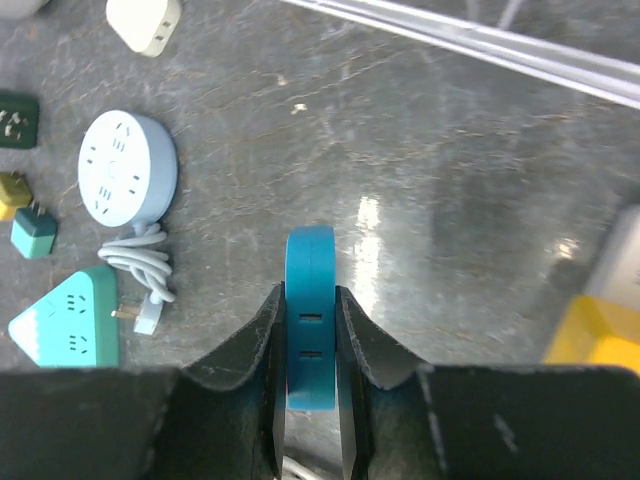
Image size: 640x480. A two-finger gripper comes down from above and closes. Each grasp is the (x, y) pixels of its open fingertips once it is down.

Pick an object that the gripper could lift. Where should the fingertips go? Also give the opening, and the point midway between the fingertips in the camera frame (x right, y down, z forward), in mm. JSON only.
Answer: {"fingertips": [[437, 70], [457, 22]], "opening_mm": 28, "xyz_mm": [76, -114, 228]}

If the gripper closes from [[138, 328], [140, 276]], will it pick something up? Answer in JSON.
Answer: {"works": true}

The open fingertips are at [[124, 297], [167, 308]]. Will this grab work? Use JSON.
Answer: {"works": false, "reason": "blocked"}

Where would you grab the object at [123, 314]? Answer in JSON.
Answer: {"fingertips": [[137, 325], [150, 280]]}

